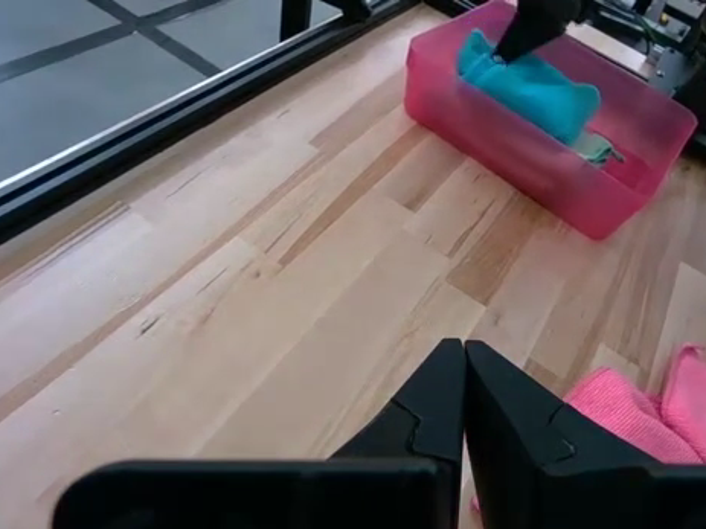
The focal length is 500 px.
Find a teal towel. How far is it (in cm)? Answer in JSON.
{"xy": [555, 101], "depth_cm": 43.6}
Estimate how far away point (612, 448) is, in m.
0.060
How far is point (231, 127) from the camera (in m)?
0.413
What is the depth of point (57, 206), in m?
0.326
